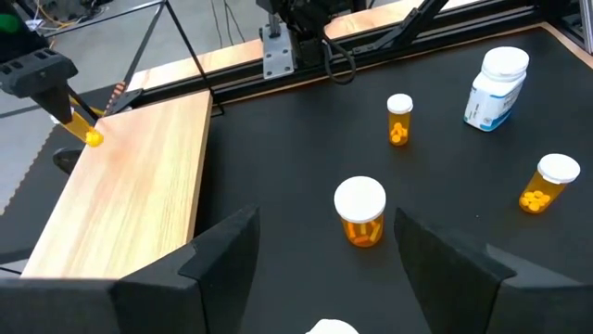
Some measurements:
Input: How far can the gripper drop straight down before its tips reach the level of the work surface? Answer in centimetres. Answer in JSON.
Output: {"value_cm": 19.9}
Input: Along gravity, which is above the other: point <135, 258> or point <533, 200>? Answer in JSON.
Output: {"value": "point <135, 258>"}
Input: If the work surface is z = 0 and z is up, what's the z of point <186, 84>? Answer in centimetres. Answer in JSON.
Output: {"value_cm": 1.6}
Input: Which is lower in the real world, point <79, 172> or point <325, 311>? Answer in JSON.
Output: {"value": "point <325, 311>"}
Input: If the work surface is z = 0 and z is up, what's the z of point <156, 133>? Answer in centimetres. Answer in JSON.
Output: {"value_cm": 4.5}
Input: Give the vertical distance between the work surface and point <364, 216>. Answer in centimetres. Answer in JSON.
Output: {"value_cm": 6.4}
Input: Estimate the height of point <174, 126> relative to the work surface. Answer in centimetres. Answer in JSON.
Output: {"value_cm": 4.5}
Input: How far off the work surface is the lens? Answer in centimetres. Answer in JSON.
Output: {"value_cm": 29.8}
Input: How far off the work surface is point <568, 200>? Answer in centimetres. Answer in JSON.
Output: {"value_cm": 0.0}
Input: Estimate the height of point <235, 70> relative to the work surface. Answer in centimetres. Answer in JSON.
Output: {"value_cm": 1.6}
